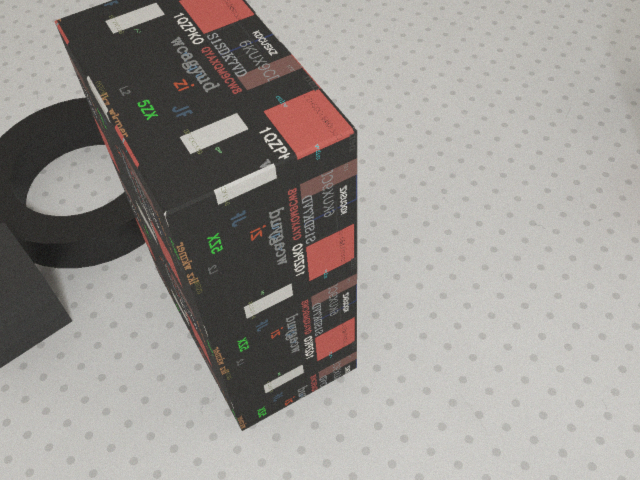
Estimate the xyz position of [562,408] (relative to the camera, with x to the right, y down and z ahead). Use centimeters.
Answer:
(11.5, 8.0, 33.7)

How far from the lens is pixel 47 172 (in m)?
0.440

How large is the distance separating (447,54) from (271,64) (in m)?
0.282

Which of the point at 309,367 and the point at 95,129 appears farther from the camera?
the point at 95,129

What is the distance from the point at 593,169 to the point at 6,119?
14.81 inches

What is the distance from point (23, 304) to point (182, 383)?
3.39 inches

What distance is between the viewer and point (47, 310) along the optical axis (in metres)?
0.358

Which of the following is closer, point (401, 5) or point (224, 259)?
point (224, 259)

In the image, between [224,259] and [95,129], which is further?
[95,129]

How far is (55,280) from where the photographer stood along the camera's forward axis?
1.286ft

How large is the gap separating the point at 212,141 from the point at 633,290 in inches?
10.19

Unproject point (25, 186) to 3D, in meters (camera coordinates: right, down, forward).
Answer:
(-0.178, -0.032, 0.427)

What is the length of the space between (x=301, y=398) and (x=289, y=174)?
0.161 metres

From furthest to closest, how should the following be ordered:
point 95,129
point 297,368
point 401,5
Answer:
point 401,5 → point 95,129 → point 297,368

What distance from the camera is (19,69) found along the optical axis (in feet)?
1.636

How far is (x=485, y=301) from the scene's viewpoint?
373 millimetres

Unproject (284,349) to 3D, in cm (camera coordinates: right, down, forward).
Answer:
(-1.5, 4.6, 29.8)

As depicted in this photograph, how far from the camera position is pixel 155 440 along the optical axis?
33.6 centimetres

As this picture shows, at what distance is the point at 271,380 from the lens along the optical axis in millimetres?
313

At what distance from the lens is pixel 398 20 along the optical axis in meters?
0.513

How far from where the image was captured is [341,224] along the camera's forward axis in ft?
0.825

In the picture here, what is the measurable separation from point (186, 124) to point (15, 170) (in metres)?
0.237

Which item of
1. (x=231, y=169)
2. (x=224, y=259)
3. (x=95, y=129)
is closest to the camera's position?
(x=231, y=169)
